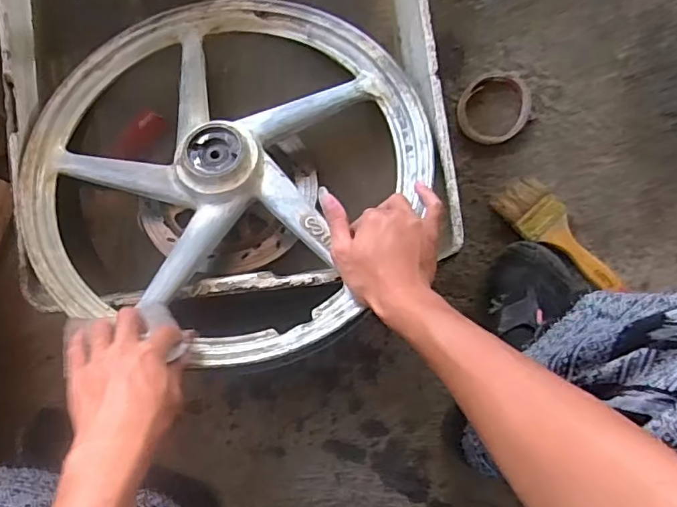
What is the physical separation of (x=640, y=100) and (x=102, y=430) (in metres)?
0.713

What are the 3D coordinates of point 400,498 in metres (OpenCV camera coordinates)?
(0.068, 0.301, 0.681)

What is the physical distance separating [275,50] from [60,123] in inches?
10.86

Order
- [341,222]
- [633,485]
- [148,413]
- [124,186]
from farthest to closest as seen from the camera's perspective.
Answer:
[124,186] → [341,222] → [148,413] → [633,485]

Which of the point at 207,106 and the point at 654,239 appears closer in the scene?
the point at 207,106

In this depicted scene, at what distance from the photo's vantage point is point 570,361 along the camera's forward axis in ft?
1.650

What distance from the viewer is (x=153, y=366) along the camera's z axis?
1.317 feet

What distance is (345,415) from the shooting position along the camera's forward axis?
2.240 ft

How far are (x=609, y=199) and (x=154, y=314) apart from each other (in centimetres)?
55.5

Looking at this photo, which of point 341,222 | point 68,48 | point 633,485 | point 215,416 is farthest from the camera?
point 68,48

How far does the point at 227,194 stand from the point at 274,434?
1.060 ft

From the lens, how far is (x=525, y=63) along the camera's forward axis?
71.8 centimetres

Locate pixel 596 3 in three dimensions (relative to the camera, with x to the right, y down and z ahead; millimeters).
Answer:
(309, -313, 743)

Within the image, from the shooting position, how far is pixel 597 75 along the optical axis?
0.728 metres

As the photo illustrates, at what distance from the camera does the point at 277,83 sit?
64.1 centimetres

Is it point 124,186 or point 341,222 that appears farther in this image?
point 124,186

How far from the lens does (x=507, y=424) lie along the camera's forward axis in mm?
347

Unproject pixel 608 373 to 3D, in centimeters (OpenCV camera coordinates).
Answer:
(19.6, 9.1, 45.2)

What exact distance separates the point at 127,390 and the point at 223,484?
34.8 cm

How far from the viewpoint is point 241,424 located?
0.675 meters

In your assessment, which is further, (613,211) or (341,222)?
(613,211)

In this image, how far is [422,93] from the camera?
609mm

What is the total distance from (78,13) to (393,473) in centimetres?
77.0
